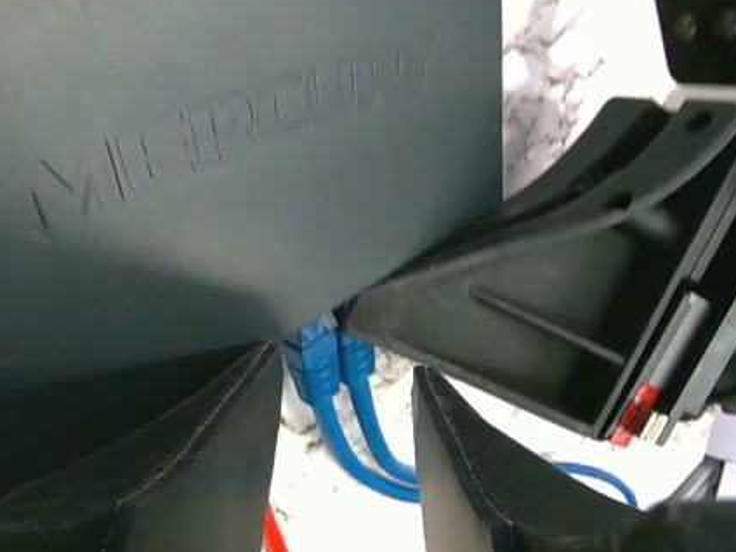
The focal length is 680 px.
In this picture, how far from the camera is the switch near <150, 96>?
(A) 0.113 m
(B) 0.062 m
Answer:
(A) 0.113 m
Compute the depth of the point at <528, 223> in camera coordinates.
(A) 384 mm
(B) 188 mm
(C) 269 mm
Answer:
(B) 188 mm
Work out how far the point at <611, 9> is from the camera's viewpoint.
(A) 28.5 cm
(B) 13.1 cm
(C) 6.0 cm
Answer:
(A) 28.5 cm
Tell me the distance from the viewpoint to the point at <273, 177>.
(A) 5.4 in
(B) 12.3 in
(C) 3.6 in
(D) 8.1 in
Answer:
(A) 5.4 in
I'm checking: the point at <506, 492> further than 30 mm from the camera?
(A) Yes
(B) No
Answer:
(A) Yes
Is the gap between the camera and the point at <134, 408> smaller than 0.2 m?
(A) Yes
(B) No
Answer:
(A) Yes
